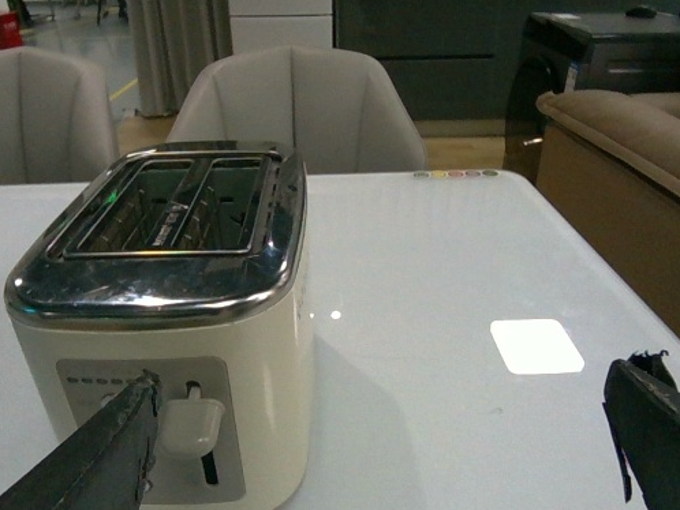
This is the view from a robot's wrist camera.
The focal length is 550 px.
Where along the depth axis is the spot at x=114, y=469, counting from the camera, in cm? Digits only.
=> 8.0
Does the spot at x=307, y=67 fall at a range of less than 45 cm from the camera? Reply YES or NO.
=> NO
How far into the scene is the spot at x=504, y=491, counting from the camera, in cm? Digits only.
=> 38.1
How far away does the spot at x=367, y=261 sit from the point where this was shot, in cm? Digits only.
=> 64.6
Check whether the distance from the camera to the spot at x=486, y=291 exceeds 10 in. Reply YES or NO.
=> YES
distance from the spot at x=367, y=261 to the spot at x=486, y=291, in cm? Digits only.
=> 13.9
